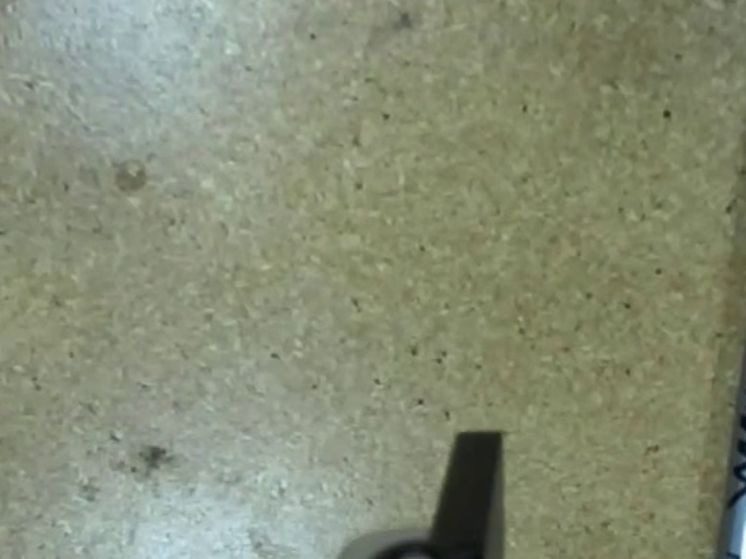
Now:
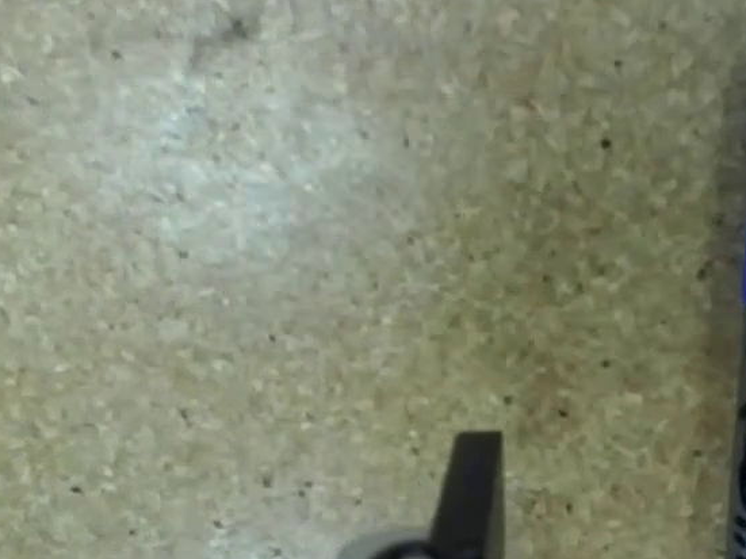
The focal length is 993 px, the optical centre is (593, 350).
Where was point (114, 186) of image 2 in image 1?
[308, 134]
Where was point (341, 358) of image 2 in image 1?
[471, 263]
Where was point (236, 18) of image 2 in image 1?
[403, 12]
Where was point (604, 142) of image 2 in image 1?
[665, 113]
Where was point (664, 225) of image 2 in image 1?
[704, 173]
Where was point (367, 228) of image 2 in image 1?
[493, 170]
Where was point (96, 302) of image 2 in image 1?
[293, 219]
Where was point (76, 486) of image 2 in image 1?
[273, 351]
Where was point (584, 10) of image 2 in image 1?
[656, 16]
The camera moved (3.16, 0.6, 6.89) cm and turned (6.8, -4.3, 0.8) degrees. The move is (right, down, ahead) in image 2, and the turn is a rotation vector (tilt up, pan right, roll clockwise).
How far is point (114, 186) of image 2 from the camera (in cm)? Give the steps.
Match in image 1: (308, 134)
Lens distortion: small
Without the rotation = (308, 134) rotated by (-6.8, 4.3, -0.8) degrees = (389, 261)
Parallax in x = 389 - 114 = 275 px
Pixels from centre = 389 - 593 = -204 px
Depth = (focal length * move right - pixels from centre * move ahead) / parallax = (993 * 3.16 - (-204) * 6.89) / 275 = (3137.88 - (-1405.56)) / 275 = 4543.44 / 275 = 16.5 cm
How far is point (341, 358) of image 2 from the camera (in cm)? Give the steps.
Match in image 1: (471, 263)
Lens distortion: small
Without the rotation = (471, 263) rotated by (-6.8, 4.3, -0.8) degrees = (546, 382)
Parallax in x = 546 - 341 = 205 px
Pixels from centre = 546 - 593 = -47 px
Depth = (focal length * move right - pixels from centre * move ahead) / parallax = (993 * 3.16 - (-47) * 6.89) / 205 = (3137.88 - (-323.83)) / 205 = 3461.71 / 205 = 16.9 cm
